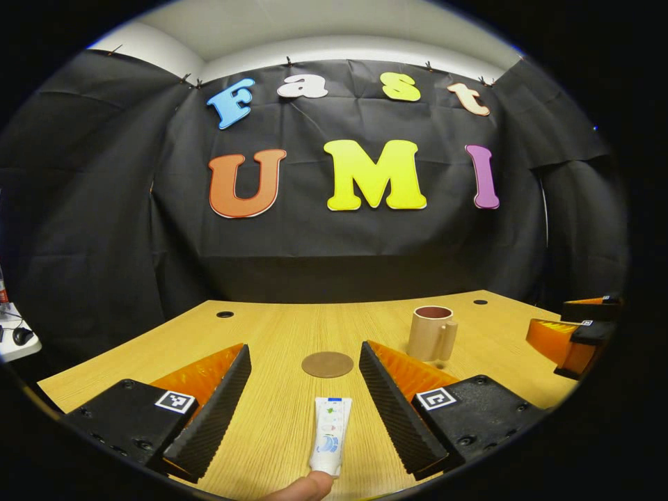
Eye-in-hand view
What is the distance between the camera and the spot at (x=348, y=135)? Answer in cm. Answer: 70.0 centimeters
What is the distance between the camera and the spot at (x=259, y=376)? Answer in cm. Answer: 28.0 centimeters
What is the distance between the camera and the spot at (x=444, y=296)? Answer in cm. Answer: 70.6 centimeters
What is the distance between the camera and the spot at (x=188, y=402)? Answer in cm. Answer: 5.6 centimeters
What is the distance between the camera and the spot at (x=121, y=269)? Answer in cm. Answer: 47.1 centimeters
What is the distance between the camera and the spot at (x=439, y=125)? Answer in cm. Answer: 71.4 centimeters
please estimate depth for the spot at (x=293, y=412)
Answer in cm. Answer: 20.4 centimeters
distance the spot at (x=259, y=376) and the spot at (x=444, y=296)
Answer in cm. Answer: 66.1 centimeters
